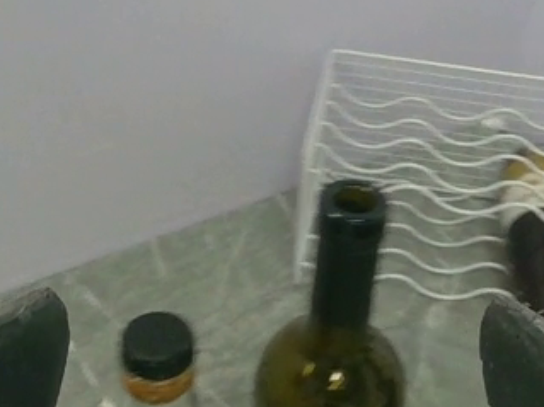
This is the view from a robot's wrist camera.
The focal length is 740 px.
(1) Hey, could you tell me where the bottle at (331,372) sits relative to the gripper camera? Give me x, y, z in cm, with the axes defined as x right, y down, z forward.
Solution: (1.3, 6.6, 32.8)
